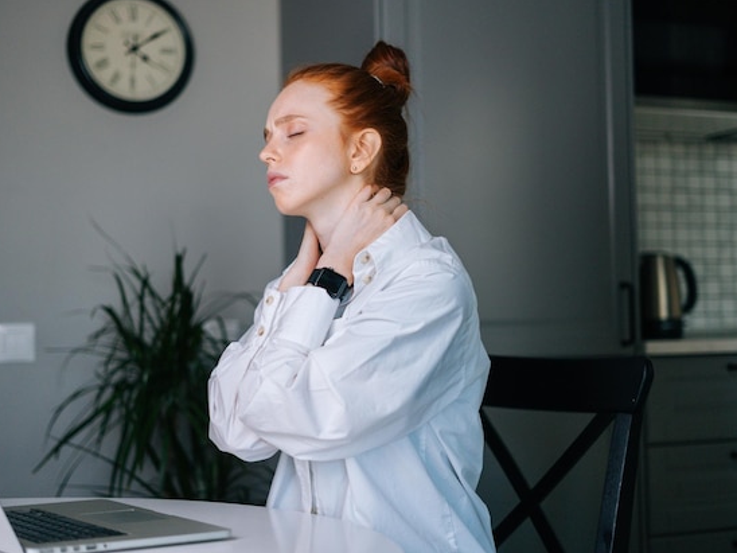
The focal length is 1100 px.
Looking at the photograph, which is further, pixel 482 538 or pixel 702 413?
pixel 702 413

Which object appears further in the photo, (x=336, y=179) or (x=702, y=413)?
(x=702, y=413)

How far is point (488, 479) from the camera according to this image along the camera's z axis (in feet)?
9.92

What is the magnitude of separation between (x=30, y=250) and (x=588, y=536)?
180 centimetres

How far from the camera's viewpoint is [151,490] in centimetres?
292

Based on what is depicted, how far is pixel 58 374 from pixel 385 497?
6.12ft

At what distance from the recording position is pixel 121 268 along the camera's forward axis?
3220mm

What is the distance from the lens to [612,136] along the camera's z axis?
10.7 feet

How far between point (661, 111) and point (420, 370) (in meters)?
2.44

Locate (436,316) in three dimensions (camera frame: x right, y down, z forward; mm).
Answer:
(95, 56, 1536)

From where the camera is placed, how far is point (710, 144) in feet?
13.6

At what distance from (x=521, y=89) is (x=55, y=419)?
163cm

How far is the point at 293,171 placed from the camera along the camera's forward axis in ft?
5.58

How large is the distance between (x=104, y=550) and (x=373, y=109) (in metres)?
0.88

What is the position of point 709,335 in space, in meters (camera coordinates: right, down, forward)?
(1.14, 0.20, 3.69)

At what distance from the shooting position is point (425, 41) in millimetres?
2996

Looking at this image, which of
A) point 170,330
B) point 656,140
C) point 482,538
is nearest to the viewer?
point 482,538

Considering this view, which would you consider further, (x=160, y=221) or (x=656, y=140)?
(x=656, y=140)

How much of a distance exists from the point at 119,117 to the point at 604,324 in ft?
5.13

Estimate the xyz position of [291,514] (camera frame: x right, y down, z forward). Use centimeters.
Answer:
(-10, 31, 144)

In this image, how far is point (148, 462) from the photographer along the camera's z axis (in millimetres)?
3224

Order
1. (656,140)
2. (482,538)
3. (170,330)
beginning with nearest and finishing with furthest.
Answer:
(482,538) → (170,330) → (656,140)

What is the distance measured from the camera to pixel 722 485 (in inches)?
131
